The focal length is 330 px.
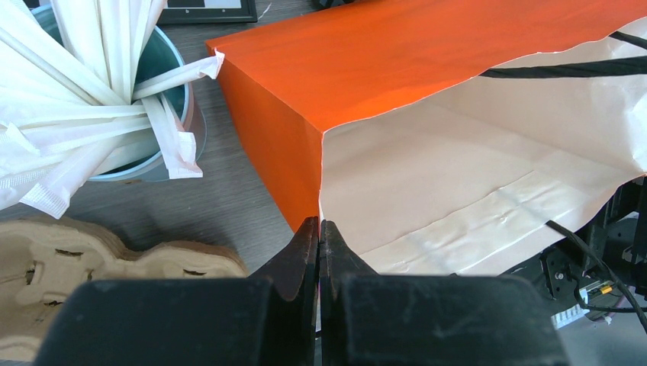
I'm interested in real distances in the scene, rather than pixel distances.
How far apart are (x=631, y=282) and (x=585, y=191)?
0.284 meters

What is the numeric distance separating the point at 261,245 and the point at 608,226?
49.8 centimetres

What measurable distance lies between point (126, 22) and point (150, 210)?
206 mm

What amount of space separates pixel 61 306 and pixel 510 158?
17.38 inches

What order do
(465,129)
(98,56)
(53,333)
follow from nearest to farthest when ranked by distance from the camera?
(53,333) → (98,56) → (465,129)

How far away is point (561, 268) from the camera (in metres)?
0.481

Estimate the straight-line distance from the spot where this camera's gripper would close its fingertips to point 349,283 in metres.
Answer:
0.115

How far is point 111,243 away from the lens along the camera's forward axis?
0.274 m

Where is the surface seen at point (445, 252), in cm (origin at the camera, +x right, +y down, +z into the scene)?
(10.4, 5.7, 27.8)

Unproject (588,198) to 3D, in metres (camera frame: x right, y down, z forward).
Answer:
(0.223, 0.011, 0.274)

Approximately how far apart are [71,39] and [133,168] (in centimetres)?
8.1

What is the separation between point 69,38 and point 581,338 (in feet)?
2.313

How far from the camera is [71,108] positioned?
18.1cm

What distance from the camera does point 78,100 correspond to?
8.21 inches

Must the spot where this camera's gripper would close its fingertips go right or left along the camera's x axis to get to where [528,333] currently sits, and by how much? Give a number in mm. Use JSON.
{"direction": "right", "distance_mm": 22}

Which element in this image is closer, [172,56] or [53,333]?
[53,333]

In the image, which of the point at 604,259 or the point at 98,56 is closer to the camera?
the point at 98,56

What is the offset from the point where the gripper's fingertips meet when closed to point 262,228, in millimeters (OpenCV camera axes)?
(-66, 31, 223)

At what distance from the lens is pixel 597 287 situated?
504mm

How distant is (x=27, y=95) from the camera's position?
0.171 meters

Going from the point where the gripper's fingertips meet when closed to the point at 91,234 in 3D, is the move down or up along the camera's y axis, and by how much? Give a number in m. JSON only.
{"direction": "down", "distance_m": 0.022}

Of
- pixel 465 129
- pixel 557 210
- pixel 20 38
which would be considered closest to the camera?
pixel 20 38

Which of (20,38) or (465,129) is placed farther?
(465,129)

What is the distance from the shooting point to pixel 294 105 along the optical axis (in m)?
0.131

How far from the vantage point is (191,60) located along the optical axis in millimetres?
351

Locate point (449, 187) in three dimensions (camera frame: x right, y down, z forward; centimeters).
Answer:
(12.1, 0.3, 31.5)

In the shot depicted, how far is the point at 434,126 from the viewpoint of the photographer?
34.5 centimetres
